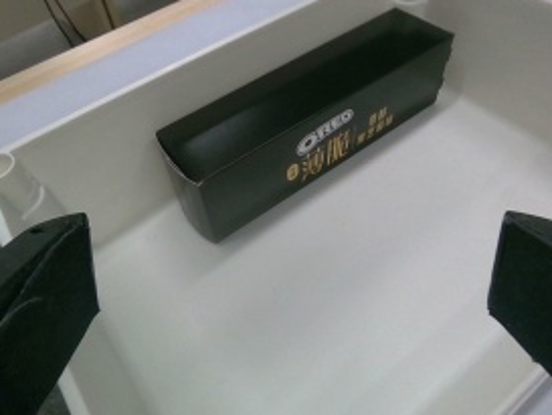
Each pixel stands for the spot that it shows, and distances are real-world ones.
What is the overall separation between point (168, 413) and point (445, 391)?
124 mm

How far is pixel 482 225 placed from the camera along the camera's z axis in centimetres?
25.1

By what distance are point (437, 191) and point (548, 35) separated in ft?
0.337

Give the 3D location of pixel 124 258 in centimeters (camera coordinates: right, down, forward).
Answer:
(-8.8, 2.9, 24.9)

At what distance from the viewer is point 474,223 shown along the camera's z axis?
25.2cm

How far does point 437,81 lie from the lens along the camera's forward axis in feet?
0.968

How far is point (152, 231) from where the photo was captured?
25.9 centimetres

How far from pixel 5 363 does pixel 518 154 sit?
29.5 cm

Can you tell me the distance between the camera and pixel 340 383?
0.203m

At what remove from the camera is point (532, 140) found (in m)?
0.285

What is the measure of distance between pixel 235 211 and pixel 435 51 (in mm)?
156

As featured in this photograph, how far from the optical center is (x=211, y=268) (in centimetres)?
24.2

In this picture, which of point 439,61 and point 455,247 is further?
point 439,61

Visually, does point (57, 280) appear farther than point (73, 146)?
No

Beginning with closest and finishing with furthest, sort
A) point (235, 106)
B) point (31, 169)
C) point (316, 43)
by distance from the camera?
point (31, 169), point (235, 106), point (316, 43)

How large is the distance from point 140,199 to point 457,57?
0.750ft

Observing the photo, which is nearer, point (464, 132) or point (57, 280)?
point (57, 280)

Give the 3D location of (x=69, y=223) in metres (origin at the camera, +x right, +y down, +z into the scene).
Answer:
(-0.041, 0.003, 0.084)

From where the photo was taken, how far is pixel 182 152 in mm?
224

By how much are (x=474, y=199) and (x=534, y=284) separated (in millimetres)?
189

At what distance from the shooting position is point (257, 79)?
0.256 metres

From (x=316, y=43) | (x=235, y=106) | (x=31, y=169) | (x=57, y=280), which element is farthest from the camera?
(x=316, y=43)

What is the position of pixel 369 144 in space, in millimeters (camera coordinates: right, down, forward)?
(60, -41, 291)
